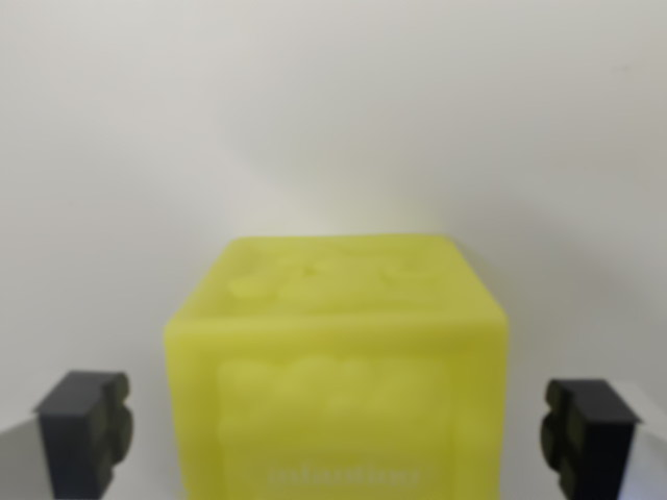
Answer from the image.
Relative to the camera, the spot at pixel 536,288 sits at a depth of 12.7 centimeters.
The estimated distance from the spot at pixel 79,460 to the spot at pixel 591,63 is 12.5 centimeters.
The estimated depth of the spot at pixel 422,280 from the camera is 9.9 centimeters.
